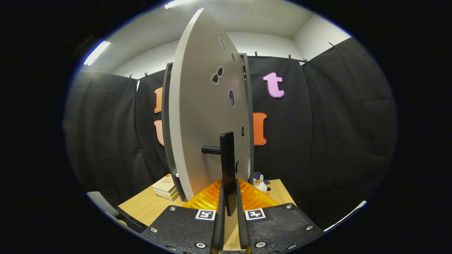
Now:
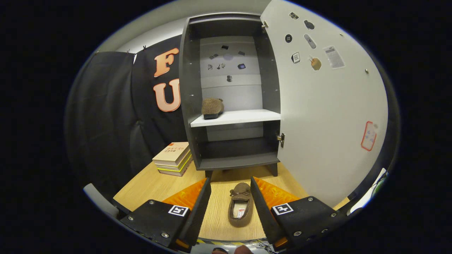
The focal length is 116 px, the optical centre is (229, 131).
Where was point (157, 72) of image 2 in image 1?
[156, 107]
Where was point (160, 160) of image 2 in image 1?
[156, 188]
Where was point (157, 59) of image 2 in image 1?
[157, 92]
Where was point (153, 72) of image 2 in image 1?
[153, 107]
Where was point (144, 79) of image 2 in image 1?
[146, 111]
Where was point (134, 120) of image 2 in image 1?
[138, 147]
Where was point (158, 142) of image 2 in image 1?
[158, 169]
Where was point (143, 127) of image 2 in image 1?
[145, 154]
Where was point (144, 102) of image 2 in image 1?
[146, 133]
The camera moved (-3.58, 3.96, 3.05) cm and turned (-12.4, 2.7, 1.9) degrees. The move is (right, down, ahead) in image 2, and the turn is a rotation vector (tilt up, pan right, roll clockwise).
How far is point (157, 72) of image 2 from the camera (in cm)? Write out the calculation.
Same point in image 1: (156, 107)
Lens distortion: too large to triangulate
Estimated depth ~ 19.2 cm
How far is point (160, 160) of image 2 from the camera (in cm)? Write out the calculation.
Same point in image 1: (156, 188)
Lens distortion: too large to triangulate
Estimated depth ~ 14.4 cm
